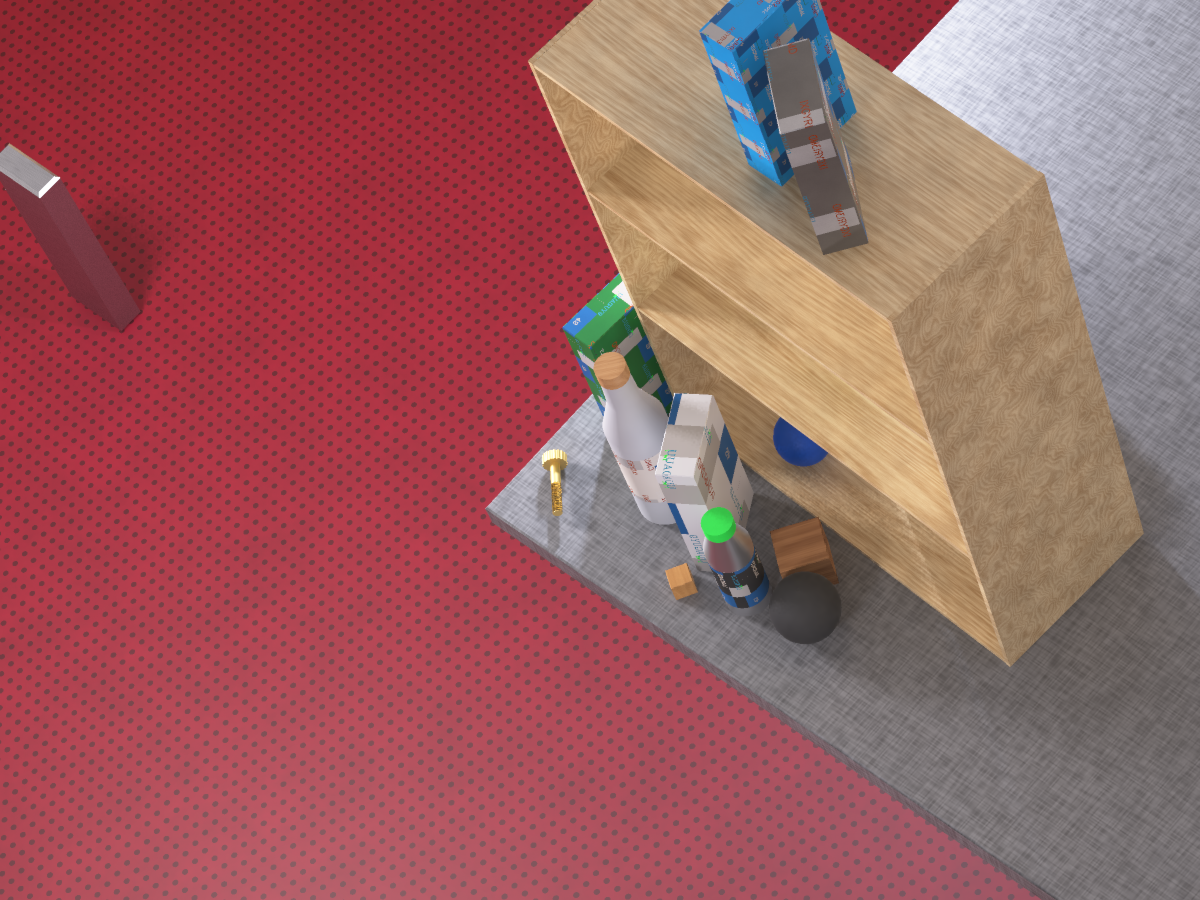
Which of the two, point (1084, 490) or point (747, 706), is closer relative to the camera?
point (1084, 490)

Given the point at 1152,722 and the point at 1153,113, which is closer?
the point at 1152,722

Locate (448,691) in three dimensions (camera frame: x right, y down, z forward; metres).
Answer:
(-0.177, 0.283, 5.012)

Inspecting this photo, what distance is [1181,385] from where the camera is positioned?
3.989 metres

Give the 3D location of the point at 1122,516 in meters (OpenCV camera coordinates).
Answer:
(0.472, 0.060, 3.867)

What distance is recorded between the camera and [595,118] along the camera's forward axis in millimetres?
3749

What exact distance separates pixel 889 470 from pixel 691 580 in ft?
0.915

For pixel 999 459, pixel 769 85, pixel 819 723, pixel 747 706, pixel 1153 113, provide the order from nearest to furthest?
pixel 769 85 → pixel 999 459 → pixel 819 723 → pixel 1153 113 → pixel 747 706

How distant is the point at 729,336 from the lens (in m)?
3.908

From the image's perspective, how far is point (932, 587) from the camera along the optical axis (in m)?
3.933

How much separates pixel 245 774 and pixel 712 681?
0.564 meters

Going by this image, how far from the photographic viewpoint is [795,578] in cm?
390.6

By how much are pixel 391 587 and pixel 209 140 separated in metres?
0.763

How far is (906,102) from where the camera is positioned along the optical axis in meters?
3.525

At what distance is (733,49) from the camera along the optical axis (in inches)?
132.34

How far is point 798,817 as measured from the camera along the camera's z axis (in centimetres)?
480.8

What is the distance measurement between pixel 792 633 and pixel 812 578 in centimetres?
5.3
